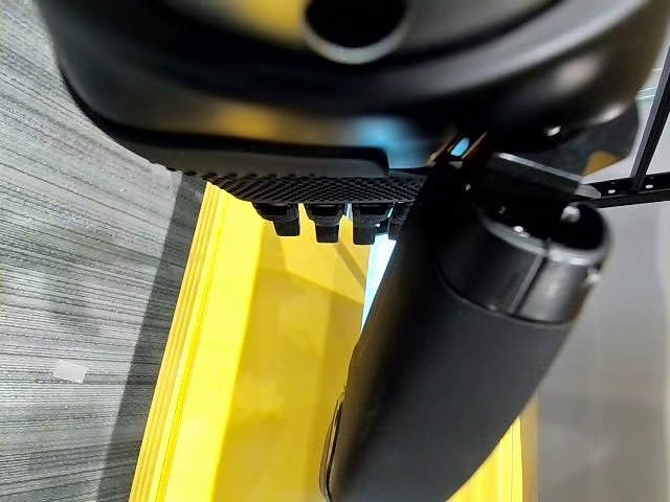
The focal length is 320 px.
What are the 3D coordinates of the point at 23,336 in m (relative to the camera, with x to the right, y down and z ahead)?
(-0.430, 0.096, 0.412)

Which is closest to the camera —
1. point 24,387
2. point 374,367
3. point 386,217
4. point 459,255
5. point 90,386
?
point 459,255

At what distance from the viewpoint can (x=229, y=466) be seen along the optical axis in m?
0.451

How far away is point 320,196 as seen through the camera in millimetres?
97

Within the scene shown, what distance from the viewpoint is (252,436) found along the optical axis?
0.485 metres

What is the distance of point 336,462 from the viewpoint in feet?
0.325

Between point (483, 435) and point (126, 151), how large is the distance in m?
0.628

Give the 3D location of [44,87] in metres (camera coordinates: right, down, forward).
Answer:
(-0.423, -0.243, 0.430)

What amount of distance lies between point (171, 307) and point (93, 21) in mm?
597

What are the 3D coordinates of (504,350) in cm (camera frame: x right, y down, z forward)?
(3.0, 1.7, 6.2)

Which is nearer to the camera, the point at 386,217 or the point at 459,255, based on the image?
the point at 459,255

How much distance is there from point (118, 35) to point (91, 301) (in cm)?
56.5

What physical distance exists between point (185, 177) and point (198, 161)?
60.5cm

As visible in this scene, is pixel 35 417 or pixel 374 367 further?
pixel 35 417

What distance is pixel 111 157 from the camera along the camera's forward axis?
495mm

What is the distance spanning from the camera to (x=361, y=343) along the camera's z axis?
0.299 ft

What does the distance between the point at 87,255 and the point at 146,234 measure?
0.087m

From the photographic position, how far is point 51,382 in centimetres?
43.4

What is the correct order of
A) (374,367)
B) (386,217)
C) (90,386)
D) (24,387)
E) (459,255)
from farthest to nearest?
(90,386)
(24,387)
(386,217)
(374,367)
(459,255)

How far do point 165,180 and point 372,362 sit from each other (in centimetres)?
60.6

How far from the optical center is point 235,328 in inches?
18.33

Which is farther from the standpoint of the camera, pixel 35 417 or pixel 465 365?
pixel 35 417

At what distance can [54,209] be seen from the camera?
0.439 meters
